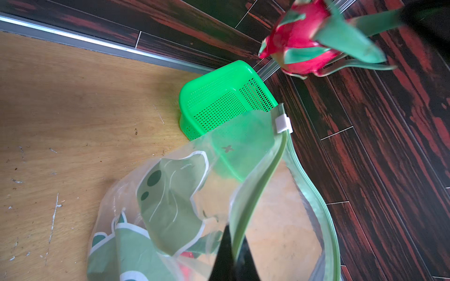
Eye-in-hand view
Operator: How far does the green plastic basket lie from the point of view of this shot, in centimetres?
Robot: 48.9
